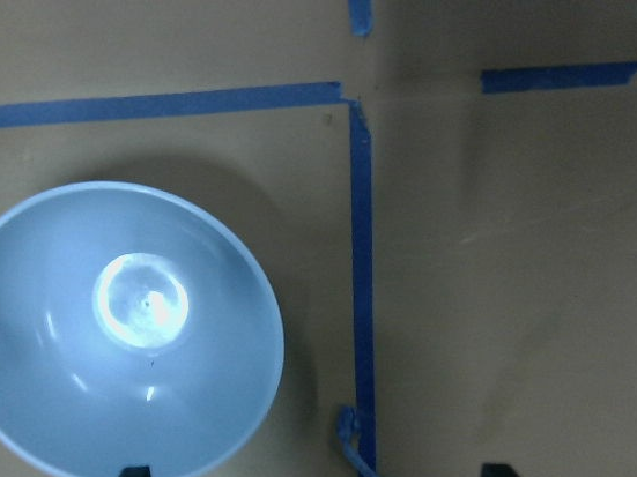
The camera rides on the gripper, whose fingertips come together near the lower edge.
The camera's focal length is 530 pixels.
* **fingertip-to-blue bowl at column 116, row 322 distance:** 6 inches
